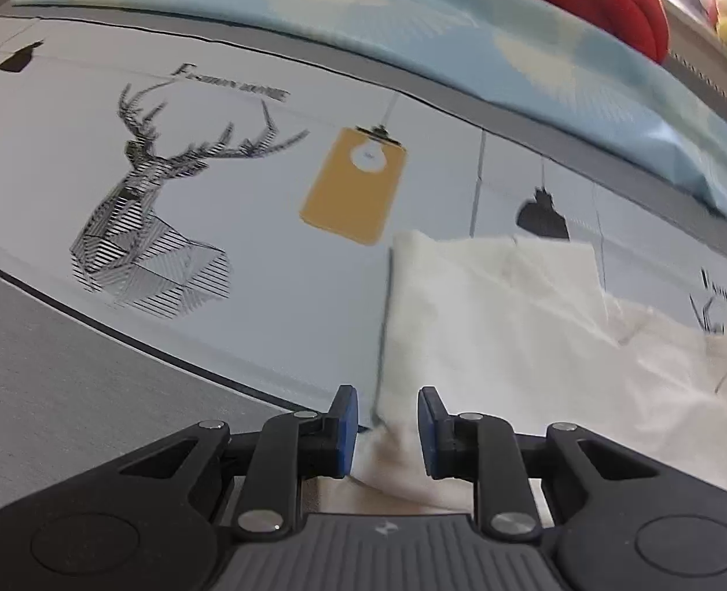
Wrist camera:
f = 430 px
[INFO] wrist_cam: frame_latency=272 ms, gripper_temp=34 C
1. Along the viewing direction, how far away is the small white garment at pixel 546,344?
It's about 28.9 centimeters away.
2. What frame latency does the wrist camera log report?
272 ms
3. What depth does the camera see the spot at pixel 80,17 at?
38.4 centimeters from the camera.
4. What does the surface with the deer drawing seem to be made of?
Printed fabric
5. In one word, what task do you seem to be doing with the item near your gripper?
Folding
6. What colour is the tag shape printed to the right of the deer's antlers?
Mustard yellow
7. Work out how far the sheet at pixel 181,206 is from the camera's viewpoint.
It's roughly 28.7 centimeters from the lens.
